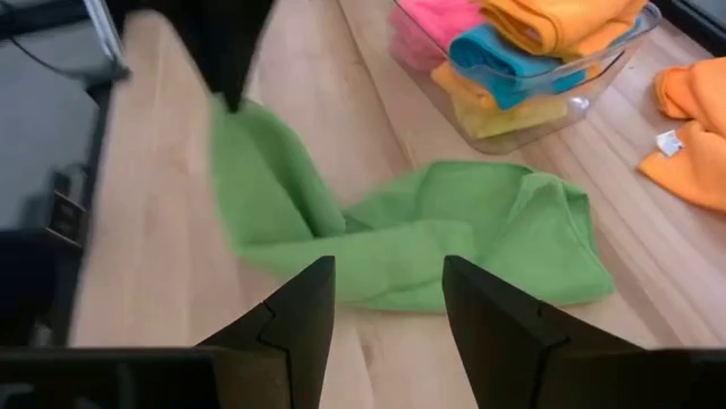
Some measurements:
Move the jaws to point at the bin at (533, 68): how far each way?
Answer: right by 5.1 inches, up by 2.2 inches
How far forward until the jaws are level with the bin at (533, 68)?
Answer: roughly 8.7 inches
